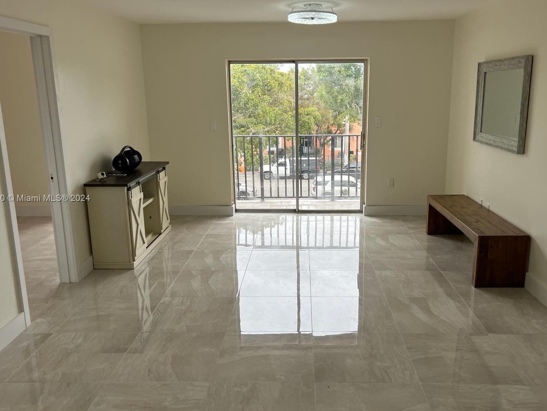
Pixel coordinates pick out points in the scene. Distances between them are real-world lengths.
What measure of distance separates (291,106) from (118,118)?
2075 millimetres

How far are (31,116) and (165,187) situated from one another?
2233 millimetres

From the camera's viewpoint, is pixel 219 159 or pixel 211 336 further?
pixel 219 159

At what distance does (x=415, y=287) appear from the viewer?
369 cm

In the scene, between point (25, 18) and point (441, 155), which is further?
point (441, 155)

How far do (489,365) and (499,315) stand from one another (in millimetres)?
704

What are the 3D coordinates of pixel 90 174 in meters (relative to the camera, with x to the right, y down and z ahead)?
(-1.63, -0.28, 4.16)

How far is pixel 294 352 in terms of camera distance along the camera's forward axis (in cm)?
279

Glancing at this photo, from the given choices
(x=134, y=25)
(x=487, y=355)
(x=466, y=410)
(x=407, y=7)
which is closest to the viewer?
(x=466, y=410)

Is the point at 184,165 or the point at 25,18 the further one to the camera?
the point at 184,165

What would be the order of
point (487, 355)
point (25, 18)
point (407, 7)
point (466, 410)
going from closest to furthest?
point (466, 410) → point (487, 355) → point (25, 18) → point (407, 7)

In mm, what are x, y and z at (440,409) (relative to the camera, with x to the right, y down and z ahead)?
(821, 1004, 2257)

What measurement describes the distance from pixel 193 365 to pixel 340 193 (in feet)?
13.0

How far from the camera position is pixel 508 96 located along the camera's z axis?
3.81m

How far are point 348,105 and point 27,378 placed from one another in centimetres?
444

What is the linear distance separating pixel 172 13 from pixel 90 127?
1476mm

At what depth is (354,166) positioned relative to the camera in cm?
600

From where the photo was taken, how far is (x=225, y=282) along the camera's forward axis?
3.88 m

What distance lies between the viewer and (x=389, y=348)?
281 centimetres

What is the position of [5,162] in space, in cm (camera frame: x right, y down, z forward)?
(-167, -27, 293)

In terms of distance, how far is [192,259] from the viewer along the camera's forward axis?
14.5 feet

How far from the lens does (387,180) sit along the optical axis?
227 inches

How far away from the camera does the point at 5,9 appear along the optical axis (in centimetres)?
298
